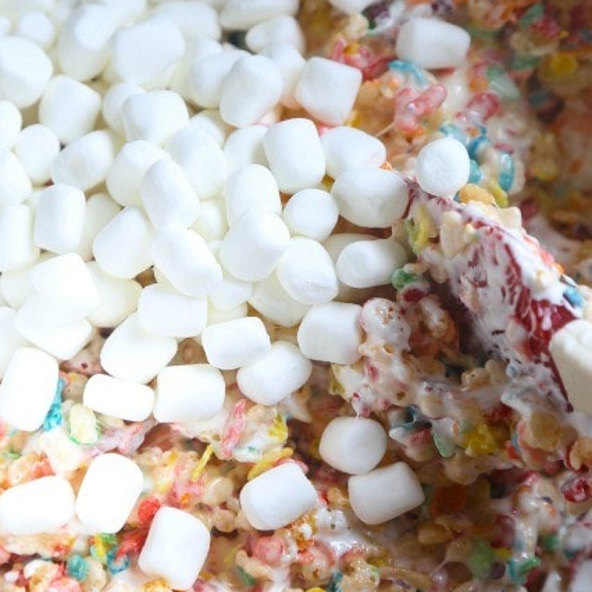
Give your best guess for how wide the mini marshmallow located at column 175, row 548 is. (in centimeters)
About 1.1 cm.
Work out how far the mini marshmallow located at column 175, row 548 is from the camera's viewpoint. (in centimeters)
About 31.4 cm.
